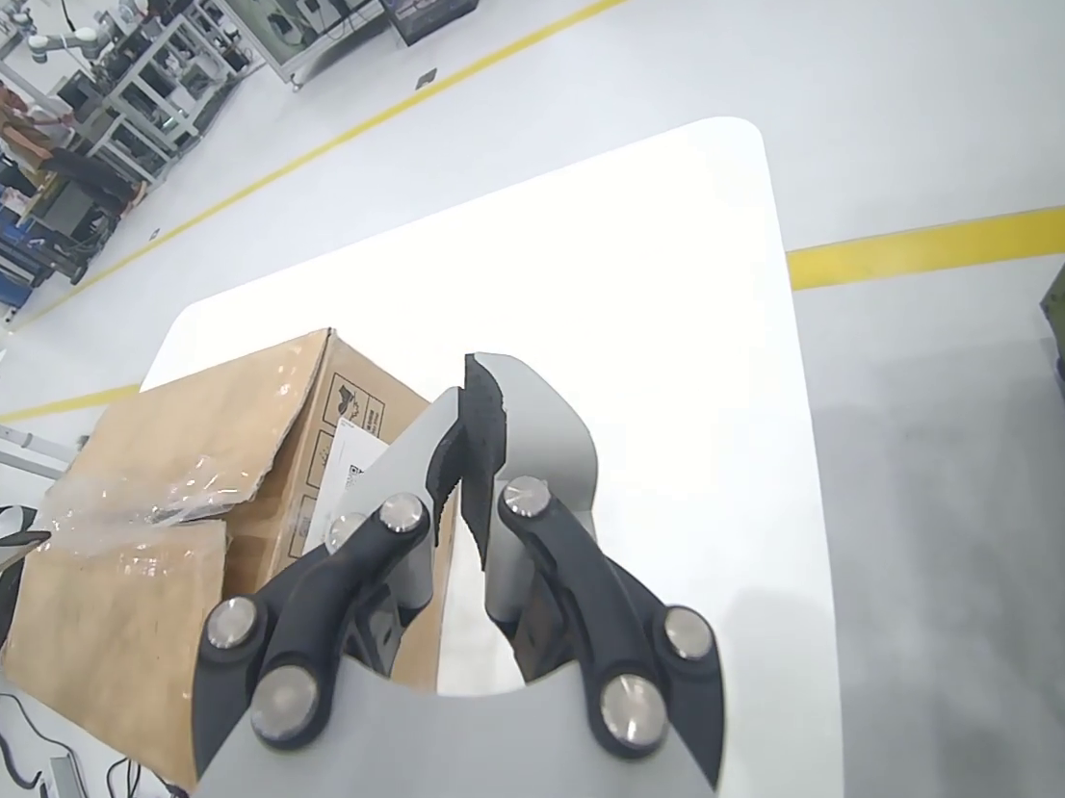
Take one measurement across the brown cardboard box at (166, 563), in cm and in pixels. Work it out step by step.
Physical size ≈ 27.2 cm
Edge pixels: (71, 719), (308, 334)
Apparent size = √((308 − 71)² + (719 − 334)²) = 452 px
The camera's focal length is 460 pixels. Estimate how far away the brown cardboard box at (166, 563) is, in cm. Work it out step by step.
Depth = focal length × physical size / apparent size = 460 × 27.2 / 452 = 27.7 cm
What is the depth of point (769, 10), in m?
1.27
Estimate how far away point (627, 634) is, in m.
0.07
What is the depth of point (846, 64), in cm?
105.6
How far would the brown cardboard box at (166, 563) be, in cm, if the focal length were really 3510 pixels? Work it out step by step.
Depth = focal length × physical size / apparent size = 3510 × 27.2 / 452 = 211.2 cm
